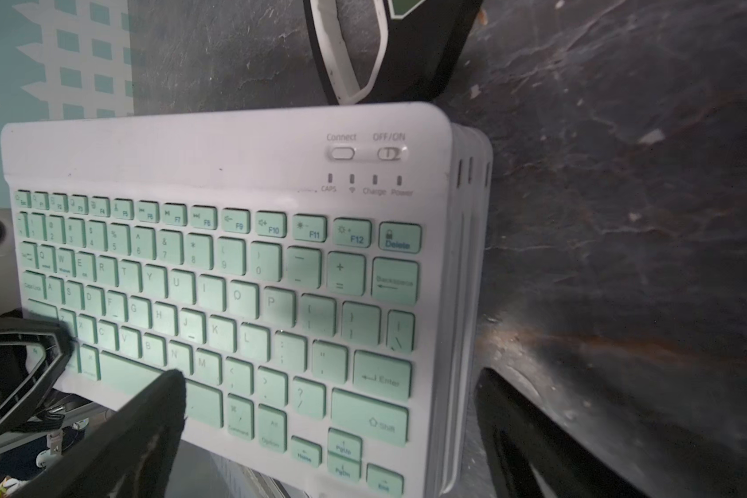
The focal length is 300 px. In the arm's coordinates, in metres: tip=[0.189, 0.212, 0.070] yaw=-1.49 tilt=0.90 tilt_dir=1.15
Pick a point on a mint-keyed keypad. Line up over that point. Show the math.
Mint-keyed keypad: pixel (233, 288)
Going straight down, the gripper lands at: (359, 378)
Offset right in the picture ≈ -0.050 m
Offset up in the picture ≈ 0.024 m
Picture right, in the arm's axes = (cos(yaw), sin(yaw)) = (cos(-1.49), sin(-1.49)) = (0.081, -0.997)
Picture up, in the arm's axes = (-sin(yaw), cos(yaw)) = (0.997, 0.081)
Move = offset right × picture right + offset up × picture up = -0.050 × (0.081, -0.997) + 0.024 × (0.997, 0.081) = (0.020, 0.052) m
Goal = tip + move = (0.189, 0.212) + (0.020, 0.052) = (0.209, 0.264) m
Length of the move = √(0.020² + 0.052²) = 0.056 m
Lined up already (within 0.02 m)? 0.056 ≥ 0.02, so no
